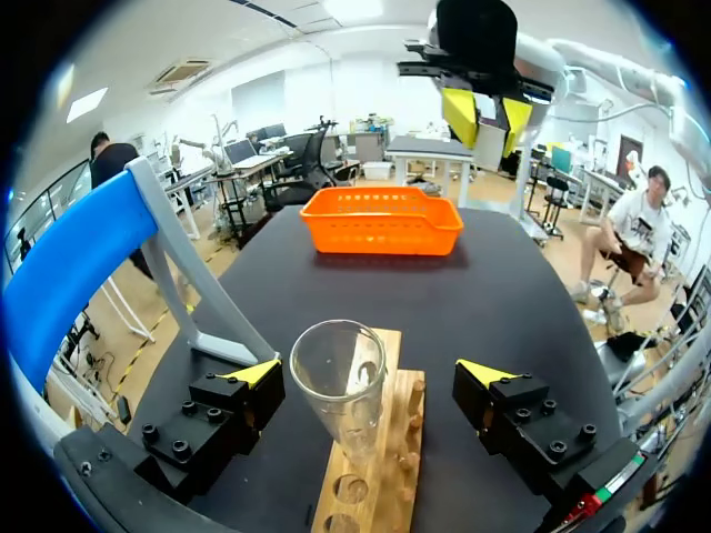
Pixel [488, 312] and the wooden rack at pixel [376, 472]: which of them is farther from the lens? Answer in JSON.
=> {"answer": "pixel [488, 312]"}
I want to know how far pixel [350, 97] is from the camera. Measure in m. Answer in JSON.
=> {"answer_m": 3.824}
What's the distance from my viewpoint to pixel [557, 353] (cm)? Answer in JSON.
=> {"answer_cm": 24.1}
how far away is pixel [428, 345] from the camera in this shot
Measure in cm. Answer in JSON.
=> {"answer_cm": 28.3}
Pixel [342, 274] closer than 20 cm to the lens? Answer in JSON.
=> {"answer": false}
